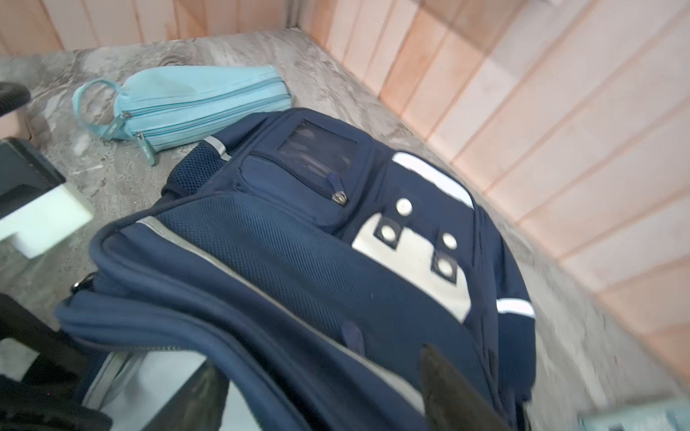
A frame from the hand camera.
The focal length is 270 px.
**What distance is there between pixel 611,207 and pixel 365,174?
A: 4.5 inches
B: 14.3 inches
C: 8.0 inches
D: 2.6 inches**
B

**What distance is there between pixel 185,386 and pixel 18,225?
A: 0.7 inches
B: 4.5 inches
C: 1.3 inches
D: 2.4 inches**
B

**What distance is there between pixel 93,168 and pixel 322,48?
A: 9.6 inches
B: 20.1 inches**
B

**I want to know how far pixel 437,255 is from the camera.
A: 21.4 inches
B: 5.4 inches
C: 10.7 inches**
C

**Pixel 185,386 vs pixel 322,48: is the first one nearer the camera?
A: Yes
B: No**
A

